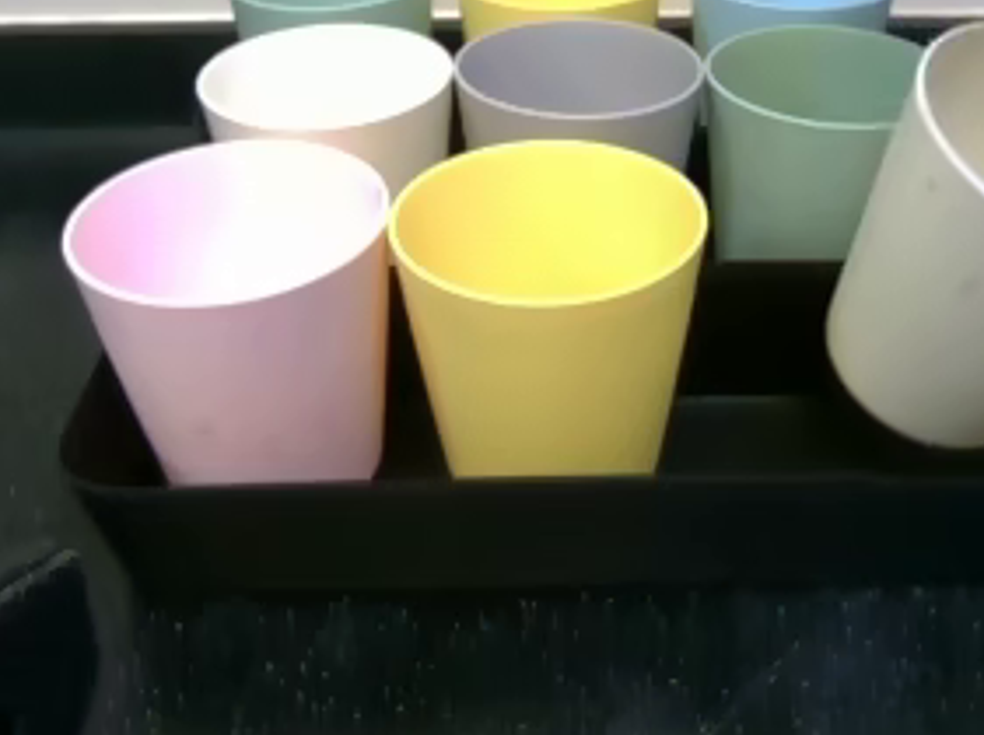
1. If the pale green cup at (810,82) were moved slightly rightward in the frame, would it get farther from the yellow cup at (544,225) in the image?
yes
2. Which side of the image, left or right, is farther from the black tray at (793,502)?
left
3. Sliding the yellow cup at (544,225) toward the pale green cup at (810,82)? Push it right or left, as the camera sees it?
right
